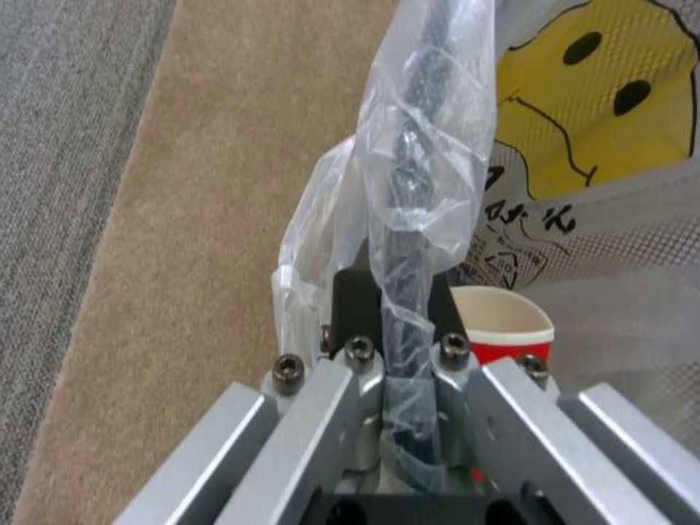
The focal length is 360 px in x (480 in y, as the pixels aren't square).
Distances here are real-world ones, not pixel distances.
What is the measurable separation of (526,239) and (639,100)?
0.306 feet

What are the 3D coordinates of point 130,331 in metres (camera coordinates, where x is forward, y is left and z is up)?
(0.359, 0.223, -0.050)

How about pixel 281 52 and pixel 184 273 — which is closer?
pixel 184 273

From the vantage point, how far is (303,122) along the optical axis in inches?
18.47

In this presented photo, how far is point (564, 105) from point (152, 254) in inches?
15.37

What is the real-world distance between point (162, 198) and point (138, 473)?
0.222 m

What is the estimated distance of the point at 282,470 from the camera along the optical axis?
6.6cm

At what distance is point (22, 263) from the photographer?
0.374 metres

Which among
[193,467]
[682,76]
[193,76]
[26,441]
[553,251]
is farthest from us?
[193,76]

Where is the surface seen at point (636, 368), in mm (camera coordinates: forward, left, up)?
(211, -172, -46)

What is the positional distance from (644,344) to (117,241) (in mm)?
469

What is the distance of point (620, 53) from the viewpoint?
15.6 cm

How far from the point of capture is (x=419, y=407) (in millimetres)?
98

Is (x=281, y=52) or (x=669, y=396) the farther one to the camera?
(x=281, y=52)

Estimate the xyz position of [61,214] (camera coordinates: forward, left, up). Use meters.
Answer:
(0.396, 0.324, 0.044)

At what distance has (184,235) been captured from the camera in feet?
1.314

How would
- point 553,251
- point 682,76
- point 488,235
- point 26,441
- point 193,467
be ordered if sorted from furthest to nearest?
1. point 26,441
2. point 488,235
3. point 553,251
4. point 682,76
5. point 193,467

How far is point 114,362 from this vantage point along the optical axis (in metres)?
0.348

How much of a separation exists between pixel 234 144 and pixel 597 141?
385 millimetres

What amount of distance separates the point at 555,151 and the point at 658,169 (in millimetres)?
46

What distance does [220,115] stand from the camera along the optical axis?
0.459 metres

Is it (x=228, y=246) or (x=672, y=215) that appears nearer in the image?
(x=672, y=215)

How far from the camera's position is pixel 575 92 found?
0.174 meters
